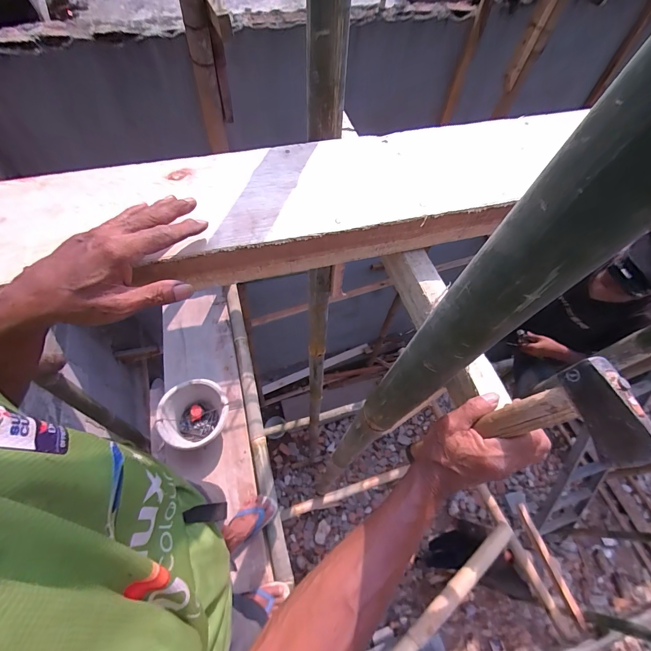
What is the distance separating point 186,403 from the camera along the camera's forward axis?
4.438ft

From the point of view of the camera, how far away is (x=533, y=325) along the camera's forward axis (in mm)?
1230

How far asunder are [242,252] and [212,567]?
15.50 inches

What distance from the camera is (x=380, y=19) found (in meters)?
1.389

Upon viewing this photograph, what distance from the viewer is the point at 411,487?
35.1 cm

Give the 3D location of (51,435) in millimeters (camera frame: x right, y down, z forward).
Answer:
(-195, 79, 239)

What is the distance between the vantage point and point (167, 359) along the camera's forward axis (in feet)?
5.200

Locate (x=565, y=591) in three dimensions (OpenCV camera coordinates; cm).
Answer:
(127.5, 141.3, 177.5)

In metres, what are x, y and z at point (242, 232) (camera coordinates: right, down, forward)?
(-0.088, -0.098, 0.354)

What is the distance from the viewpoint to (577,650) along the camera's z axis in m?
1.696

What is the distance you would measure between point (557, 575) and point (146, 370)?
9.486 ft

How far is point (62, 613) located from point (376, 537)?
0.255 metres

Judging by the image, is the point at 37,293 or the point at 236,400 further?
the point at 236,400

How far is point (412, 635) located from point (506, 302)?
150.5cm

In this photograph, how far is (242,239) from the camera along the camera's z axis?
13.75 inches

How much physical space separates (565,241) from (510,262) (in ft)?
0.102

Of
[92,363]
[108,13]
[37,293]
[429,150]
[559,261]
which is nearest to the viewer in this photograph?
[559,261]

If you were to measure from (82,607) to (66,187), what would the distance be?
1.266ft

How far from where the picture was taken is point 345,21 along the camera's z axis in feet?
1.249

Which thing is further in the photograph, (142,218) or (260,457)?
(260,457)

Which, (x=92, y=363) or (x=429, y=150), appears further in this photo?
(x=92, y=363)

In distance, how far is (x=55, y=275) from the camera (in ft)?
0.867

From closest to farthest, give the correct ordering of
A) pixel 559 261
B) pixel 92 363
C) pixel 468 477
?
pixel 559 261 < pixel 468 477 < pixel 92 363
